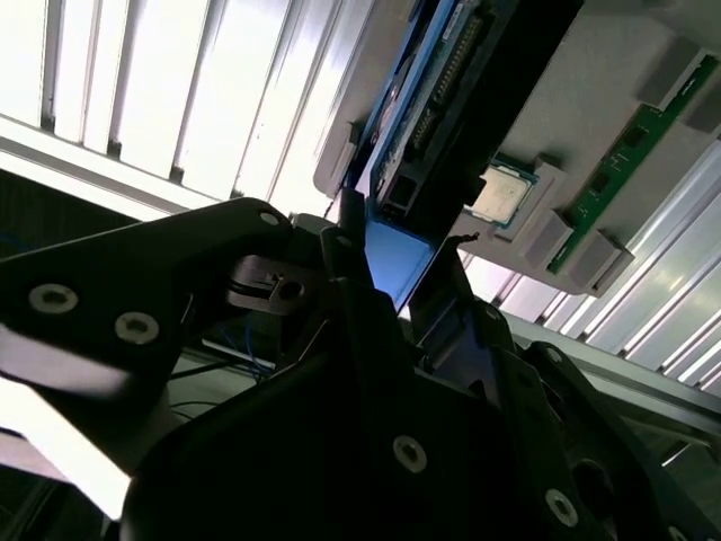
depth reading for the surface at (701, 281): 31.3 centimeters
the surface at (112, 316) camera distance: 6.6 centimeters
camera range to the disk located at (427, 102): 11.1 centimeters
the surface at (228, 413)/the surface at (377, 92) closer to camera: the surface at (228, 413)
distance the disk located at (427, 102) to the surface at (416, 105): 1.3 centimeters
